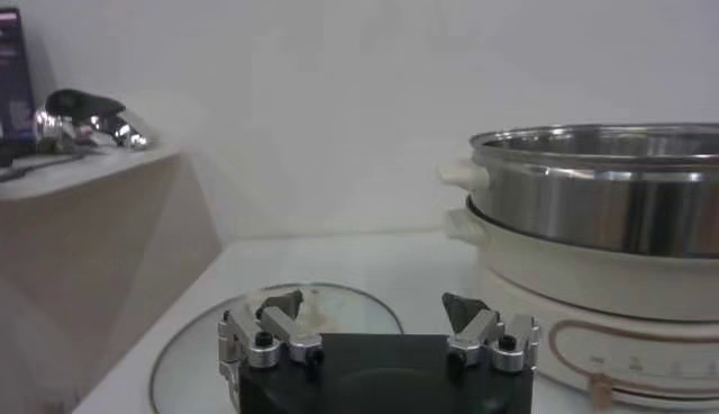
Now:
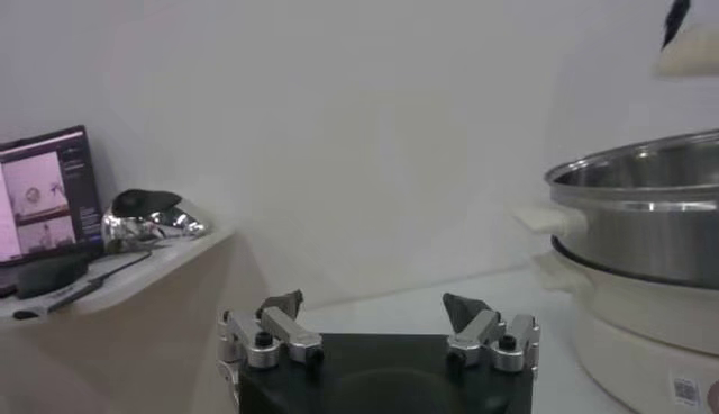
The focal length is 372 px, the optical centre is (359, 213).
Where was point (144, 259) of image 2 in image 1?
[76, 160]
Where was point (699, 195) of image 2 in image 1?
[583, 163]
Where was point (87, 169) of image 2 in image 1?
[19, 58]
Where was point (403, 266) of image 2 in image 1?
[344, 210]
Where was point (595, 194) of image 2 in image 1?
[506, 155]
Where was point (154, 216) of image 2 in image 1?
[94, 121]
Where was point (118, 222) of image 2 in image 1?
[53, 122]
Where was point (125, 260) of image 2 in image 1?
[55, 158]
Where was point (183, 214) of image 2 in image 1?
[126, 125]
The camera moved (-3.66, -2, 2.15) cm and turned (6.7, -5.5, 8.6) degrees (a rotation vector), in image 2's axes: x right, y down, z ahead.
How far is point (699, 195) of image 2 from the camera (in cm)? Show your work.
Match in image 1: (583, 163)
Lens distortion: small
Without the rotation = (583, 163) rotated by (-6.7, 5.5, -8.6) degrees = (623, 168)
Disparity in x = 623 - 699 = -76 px
Pixels from centre = 623 - 359 = 264 px
Depth = (focal length × move right - pixels from centre × move ahead) / disparity = (372 × (-3.66) - 264 × 2.15) / (-76) = (-1361.52 - 567.6) / (-76) = -1929.12 / (-76) = 25.4 cm
